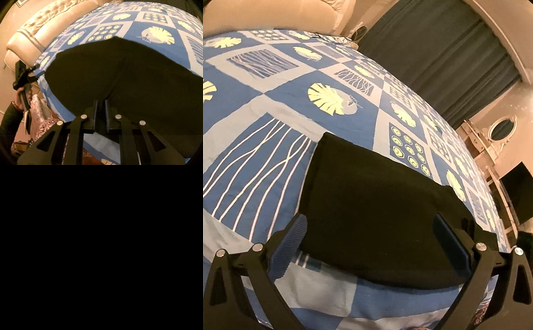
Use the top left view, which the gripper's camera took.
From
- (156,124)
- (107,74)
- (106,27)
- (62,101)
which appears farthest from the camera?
(106,27)

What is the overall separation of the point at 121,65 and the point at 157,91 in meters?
0.088

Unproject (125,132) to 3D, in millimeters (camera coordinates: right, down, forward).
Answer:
(19, 40, 50)

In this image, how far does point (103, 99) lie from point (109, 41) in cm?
16.4

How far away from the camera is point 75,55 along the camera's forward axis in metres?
0.244

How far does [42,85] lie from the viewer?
12.86 inches

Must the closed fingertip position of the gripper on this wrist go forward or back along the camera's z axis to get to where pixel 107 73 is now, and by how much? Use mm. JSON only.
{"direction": "forward", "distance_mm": 33}

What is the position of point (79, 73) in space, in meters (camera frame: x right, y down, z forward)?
(-0.055, -0.021, 0.198)

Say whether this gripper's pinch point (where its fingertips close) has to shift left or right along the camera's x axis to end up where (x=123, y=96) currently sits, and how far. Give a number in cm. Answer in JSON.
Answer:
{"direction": "right", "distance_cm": 3.7}

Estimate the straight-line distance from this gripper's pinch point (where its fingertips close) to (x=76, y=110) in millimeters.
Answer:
69

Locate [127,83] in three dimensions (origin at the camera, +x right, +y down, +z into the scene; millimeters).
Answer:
(49, 3, 136)

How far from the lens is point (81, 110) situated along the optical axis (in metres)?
0.153

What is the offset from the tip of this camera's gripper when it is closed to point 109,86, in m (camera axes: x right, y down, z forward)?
(0.014, -0.028, 0.019)

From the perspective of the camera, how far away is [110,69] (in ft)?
0.537

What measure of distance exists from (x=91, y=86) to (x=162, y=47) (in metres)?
0.218

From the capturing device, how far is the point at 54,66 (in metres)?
0.290

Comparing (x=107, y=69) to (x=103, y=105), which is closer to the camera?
(x=103, y=105)

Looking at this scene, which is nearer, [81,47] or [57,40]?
[81,47]

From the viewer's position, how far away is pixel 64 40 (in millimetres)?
520

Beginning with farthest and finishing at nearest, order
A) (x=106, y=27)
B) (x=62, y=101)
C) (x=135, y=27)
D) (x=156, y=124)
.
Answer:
(x=106, y=27), (x=135, y=27), (x=62, y=101), (x=156, y=124)

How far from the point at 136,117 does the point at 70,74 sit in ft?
0.643

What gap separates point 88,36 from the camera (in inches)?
13.85

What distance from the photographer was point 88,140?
12.7cm

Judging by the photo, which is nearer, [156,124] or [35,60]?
[156,124]

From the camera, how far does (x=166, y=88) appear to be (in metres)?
0.101

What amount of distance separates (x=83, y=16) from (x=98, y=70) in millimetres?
1159

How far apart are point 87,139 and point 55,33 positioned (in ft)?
3.407
